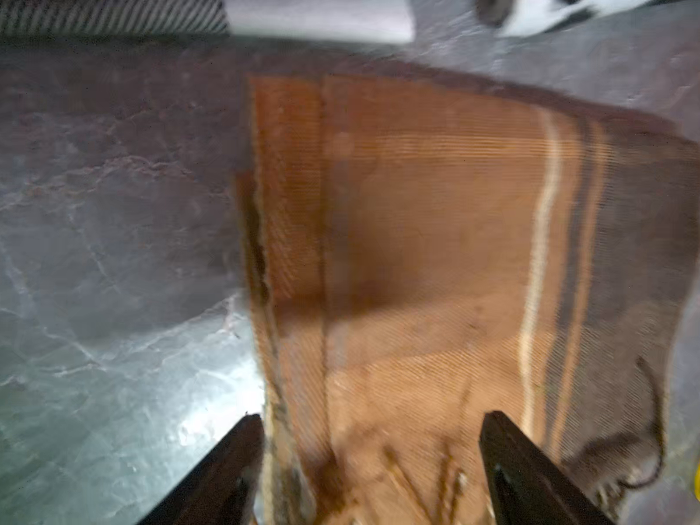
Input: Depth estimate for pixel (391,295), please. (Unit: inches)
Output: 5.0
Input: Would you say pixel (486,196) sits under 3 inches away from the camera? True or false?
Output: False
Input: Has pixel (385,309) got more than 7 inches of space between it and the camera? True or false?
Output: False
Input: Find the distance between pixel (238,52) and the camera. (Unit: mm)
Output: 121
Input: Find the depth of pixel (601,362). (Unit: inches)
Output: 6.6
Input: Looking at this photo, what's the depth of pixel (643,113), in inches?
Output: 7.3
